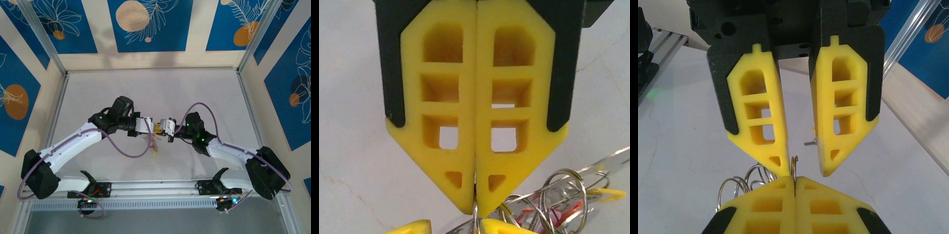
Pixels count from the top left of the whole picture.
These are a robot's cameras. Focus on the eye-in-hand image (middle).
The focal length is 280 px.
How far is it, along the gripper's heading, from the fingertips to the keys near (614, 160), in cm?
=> 13.9 centimeters
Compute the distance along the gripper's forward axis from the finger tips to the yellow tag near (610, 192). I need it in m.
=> 0.120 meters
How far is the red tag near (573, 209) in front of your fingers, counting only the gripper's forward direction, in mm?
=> 121 millimeters
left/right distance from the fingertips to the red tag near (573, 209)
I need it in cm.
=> Right by 10.5 centimeters
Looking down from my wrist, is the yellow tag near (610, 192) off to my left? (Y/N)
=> N
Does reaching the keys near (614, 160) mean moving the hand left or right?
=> Right
